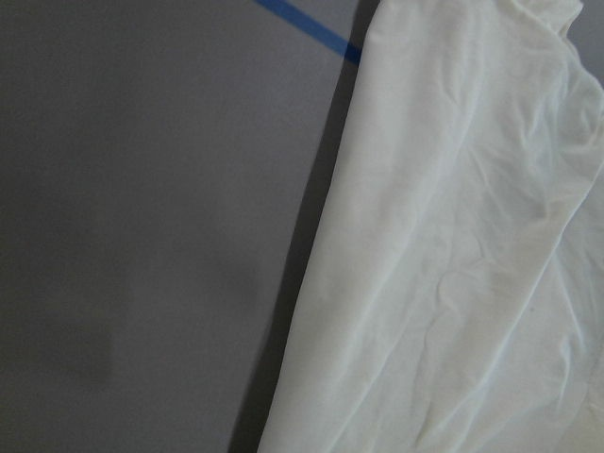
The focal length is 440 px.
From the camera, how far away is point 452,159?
0.27m

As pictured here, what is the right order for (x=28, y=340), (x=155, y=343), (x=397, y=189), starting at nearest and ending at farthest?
(x=28, y=340), (x=155, y=343), (x=397, y=189)

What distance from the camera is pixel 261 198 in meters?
0.21

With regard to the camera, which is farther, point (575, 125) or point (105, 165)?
point (575, 125)

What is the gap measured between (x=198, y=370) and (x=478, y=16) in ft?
0.86

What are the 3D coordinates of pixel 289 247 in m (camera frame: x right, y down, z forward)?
(-0.007, 0.009, 0.217)

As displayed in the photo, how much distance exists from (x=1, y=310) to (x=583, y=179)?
0.39 metres

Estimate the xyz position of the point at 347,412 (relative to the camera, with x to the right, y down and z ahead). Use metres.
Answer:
(0.022, 0.090, 0.215)

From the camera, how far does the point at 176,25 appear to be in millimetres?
189

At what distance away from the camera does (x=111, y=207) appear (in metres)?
0.18

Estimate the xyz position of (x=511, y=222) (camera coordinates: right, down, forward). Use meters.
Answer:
(0.142, -0.005, 0.298)

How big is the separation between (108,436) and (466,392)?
0.20m

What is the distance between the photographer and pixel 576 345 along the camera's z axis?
1.071ft

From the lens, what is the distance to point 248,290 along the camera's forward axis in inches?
8.14

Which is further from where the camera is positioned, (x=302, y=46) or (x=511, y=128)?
(x=511, y=128)

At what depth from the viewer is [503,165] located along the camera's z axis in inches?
11.66

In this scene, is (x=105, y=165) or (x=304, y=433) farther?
(x=304, y=433)

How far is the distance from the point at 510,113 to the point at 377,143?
4.85 inches

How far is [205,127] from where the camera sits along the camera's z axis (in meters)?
0.20

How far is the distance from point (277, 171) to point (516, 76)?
0.628ft

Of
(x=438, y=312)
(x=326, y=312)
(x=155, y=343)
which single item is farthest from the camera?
(x=438, y=312)

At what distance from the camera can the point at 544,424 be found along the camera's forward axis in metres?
0.30

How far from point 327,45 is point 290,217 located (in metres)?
0.09
